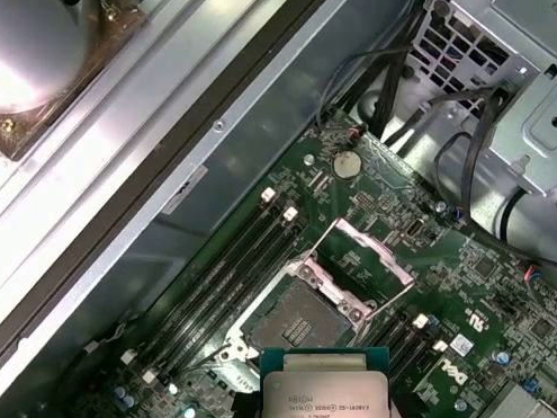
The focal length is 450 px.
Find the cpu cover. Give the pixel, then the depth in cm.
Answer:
(361, 257), 31.6 cm

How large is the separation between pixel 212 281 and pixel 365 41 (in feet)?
0.640

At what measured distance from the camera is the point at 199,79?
36.7 centimetres

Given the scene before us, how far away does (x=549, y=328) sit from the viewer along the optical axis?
0.982 feet

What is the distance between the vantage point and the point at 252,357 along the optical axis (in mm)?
310

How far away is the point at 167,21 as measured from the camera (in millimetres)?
374

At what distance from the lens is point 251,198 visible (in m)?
0.325

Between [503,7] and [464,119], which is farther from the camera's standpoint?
[464,119]

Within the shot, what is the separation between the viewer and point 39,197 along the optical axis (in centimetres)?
36.6

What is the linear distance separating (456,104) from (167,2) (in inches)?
9.65

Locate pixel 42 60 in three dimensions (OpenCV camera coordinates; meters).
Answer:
(-0.171, -0.107, 0.335)

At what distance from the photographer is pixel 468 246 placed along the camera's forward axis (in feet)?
1.024

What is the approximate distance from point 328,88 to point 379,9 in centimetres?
5.6

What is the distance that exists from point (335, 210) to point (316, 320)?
0.080 metres

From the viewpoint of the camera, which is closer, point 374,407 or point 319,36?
point 374,407

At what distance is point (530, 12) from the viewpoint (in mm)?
247

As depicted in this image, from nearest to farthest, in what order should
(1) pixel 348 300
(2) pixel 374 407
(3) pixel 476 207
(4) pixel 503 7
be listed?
1. (2) pixel 374 407
2. (4) pixel 503 7
3. (1) pixel 348 300
4. (3) pixel 476 207

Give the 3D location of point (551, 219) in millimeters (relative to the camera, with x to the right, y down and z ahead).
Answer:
(206, 7, 323)
